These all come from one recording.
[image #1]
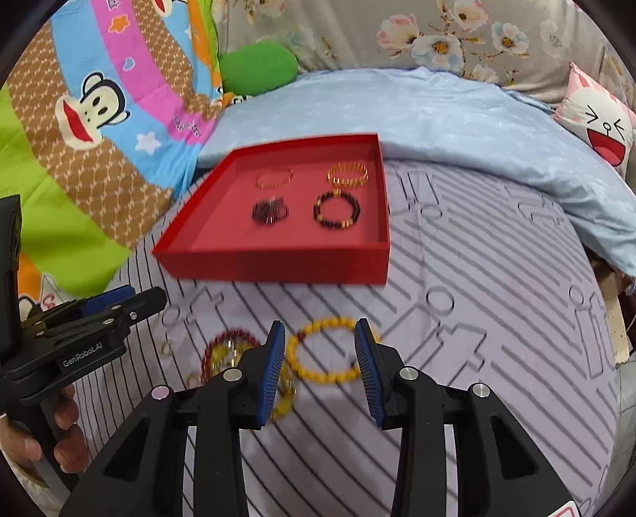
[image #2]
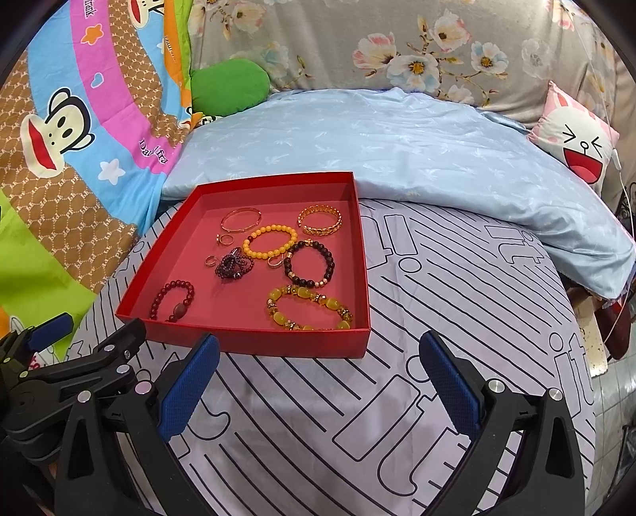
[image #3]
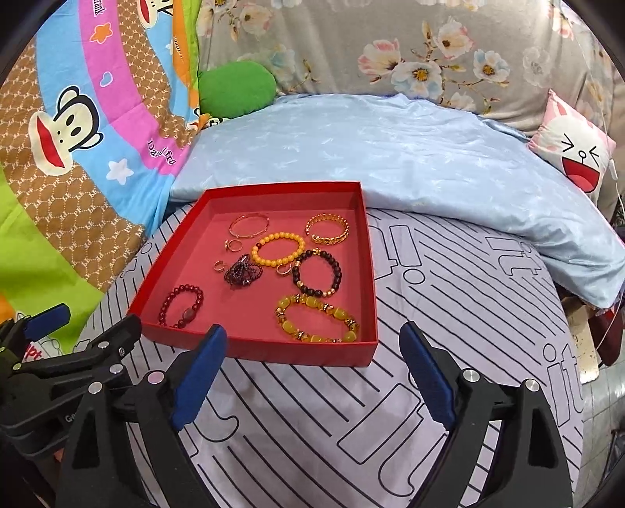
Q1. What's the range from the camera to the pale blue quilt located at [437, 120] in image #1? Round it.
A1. 38 cm

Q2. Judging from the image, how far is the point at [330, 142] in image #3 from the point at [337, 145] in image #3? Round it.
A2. 3 cm

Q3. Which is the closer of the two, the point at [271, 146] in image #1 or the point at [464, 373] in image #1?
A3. The point at [464, 373] in image #1

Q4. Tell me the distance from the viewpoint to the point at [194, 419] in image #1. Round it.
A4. 6 cm

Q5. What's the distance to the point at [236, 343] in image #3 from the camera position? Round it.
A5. 18 cm

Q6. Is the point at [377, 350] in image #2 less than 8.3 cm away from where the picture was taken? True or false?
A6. False

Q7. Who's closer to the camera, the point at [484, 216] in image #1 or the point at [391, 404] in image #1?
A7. The point at [391, 404] in image #1

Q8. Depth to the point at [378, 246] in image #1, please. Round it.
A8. 17 cm

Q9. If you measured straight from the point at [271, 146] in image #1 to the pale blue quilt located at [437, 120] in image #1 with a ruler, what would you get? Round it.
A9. 32 cm

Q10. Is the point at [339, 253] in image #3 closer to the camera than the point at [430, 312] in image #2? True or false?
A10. False

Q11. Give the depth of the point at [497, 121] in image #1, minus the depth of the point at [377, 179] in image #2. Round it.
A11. 6 cm

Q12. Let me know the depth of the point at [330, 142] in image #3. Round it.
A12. 48 cm

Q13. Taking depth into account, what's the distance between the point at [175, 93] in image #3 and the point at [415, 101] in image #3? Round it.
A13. 89 cm

